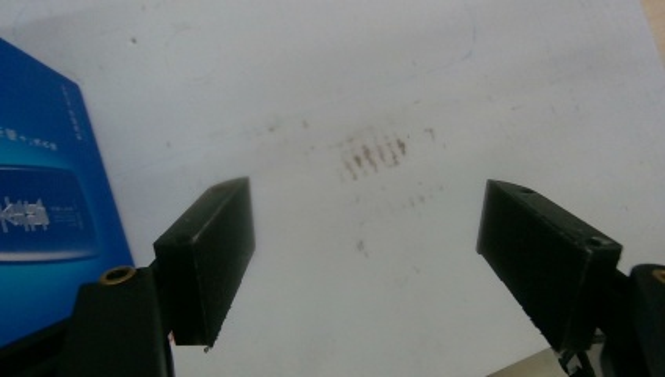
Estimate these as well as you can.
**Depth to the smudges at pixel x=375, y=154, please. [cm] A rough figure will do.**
33 cm

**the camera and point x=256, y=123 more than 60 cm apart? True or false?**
false

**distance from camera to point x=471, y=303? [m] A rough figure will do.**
0.33 m

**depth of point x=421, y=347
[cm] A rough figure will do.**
32 cm

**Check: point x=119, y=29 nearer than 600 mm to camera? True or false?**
true

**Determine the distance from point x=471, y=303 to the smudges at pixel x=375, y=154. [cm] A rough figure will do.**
17 cm

